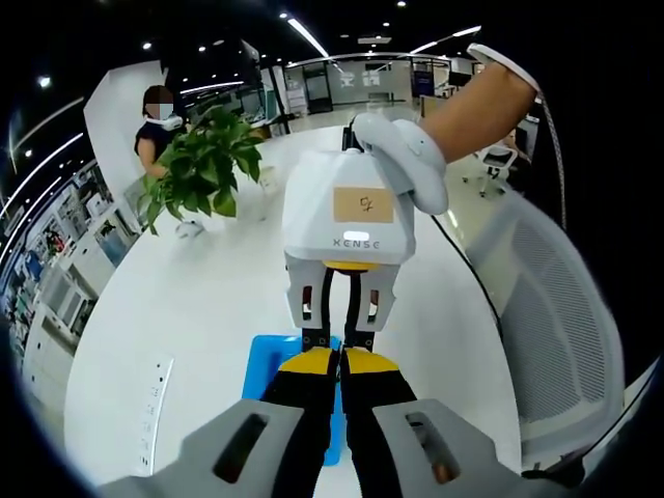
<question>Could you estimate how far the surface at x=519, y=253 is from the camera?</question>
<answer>approx. 28.7 cm</answer>
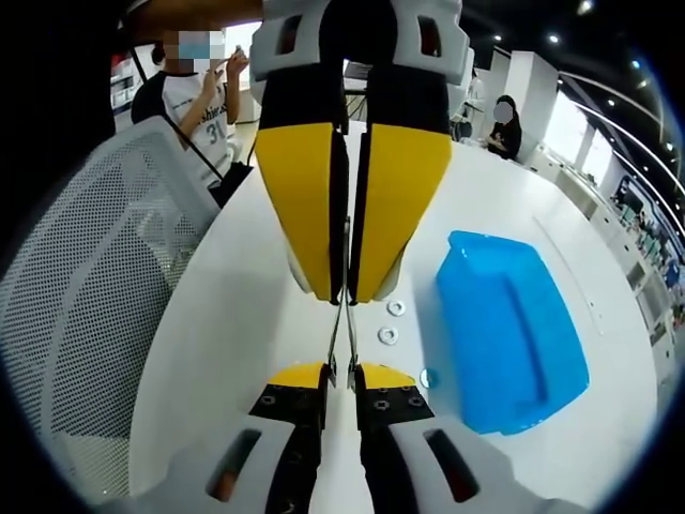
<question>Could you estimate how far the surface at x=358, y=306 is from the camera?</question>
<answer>approx. 18.5 cm</answer>
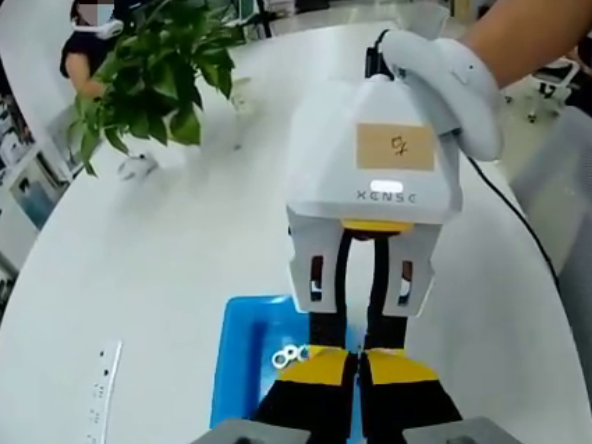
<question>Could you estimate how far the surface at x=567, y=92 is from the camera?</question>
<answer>approx. 132.0 cm</answer>
